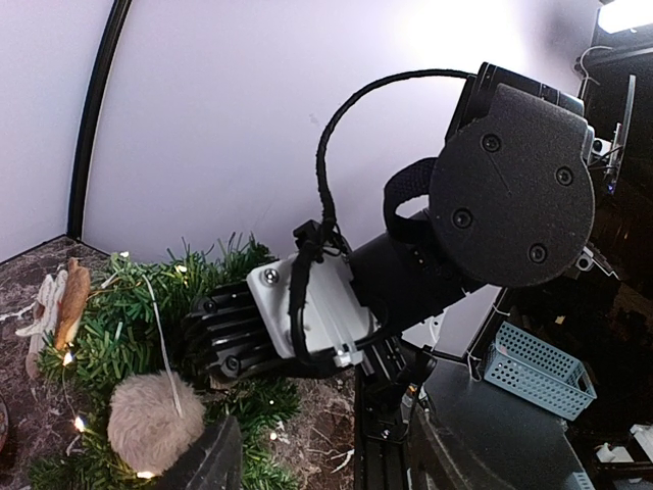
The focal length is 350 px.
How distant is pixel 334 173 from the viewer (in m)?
0.654

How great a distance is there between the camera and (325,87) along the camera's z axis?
1.995 feet

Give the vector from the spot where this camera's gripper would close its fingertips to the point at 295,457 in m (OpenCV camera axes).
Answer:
(-0.031, 0.216, 0.300)

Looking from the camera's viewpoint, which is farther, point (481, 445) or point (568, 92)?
point (568, 92)

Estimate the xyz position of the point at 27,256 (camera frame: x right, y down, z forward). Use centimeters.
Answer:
(-58.8, 2.1, 53.9)

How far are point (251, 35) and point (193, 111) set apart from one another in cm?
19.2

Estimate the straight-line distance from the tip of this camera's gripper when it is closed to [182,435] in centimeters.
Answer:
9.7

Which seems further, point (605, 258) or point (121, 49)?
point (121, 49)

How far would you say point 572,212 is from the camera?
8.9 cm

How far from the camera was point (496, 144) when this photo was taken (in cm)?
10.0

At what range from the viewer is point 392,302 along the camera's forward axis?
0.179 meters

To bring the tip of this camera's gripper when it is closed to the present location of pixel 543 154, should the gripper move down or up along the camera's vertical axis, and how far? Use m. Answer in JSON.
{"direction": "up", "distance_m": 0.083}

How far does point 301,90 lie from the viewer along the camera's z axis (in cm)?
61.4

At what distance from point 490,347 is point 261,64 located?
775 mm

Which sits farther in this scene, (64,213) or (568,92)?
(64,213)

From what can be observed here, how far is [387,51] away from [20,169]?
0.746 metres

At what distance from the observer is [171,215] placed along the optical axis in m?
0.712

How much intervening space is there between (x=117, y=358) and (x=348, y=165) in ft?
1.827

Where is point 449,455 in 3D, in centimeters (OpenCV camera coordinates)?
(3.0, 4.7, 6.6)

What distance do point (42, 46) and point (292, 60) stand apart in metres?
0.491

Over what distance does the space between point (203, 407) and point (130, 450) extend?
51 millimetres

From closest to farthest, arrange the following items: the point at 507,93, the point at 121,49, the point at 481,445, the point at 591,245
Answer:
1. the point at 507,93
2. the point at 481,445
3. the point at 591,245
4. the point at 121,49

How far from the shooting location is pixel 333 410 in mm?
495

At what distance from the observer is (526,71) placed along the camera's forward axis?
55.2cm

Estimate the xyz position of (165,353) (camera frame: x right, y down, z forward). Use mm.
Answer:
(-82, 58, 172)

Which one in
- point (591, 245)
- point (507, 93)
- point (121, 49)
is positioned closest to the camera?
point (507, 93)

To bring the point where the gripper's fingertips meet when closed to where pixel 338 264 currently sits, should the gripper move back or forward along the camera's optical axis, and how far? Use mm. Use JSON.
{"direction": "forward", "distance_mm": 96}
